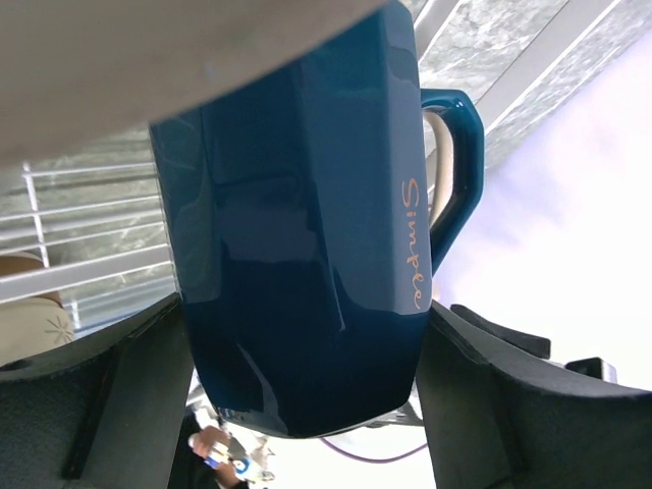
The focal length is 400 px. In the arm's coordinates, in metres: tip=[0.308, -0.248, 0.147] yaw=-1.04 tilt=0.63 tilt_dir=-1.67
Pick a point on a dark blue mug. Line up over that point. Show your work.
Dark blue mug: at (306, 255)
Going straight down, the gripper lands at: (168, 47)
Error right in the image ≈ 0.000 m
Error up in the image ≈ 0.057 m, ignoring height (the point only appears below the landing spot because of the viewpoint)
Image right, in the arm's axes = (cos(yaw), sin(yaw)) = (cos(-1.04), sin(-1.04)) = (0.506, -0.862)
Image up, in the arm's axes = (-sin(yaw), cos(yaw)) = (0.862, 0.506)
Move = error right × image right + error up × image up = 0.000 × (0.506, -0.862) + 0.057 × (0.862, 0.506) = (0.049, 0.029) m
New position = tip + move = (0.308, -0.248) + (0.049, 0.029) = (0.357, -0.219) m
Distance to move = √(0.049² + 0.029²) = 0.057 m
Lined up before moving (within 0.02 m)? 0.057 ≥ 0.02, so no
